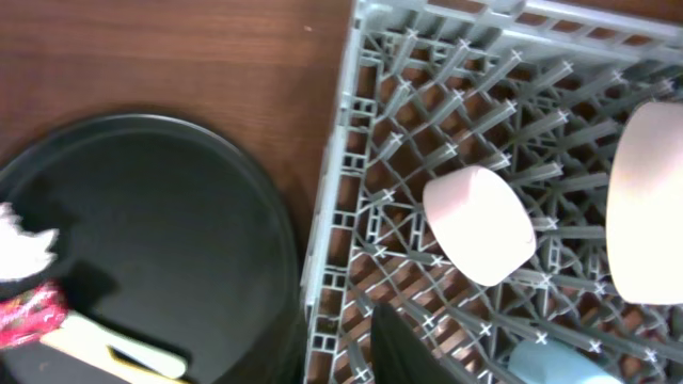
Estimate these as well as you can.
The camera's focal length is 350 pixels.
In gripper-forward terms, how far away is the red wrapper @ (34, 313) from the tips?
roughly 0.189 m
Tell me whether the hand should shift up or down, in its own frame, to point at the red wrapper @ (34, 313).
down
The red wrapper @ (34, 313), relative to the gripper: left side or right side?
left
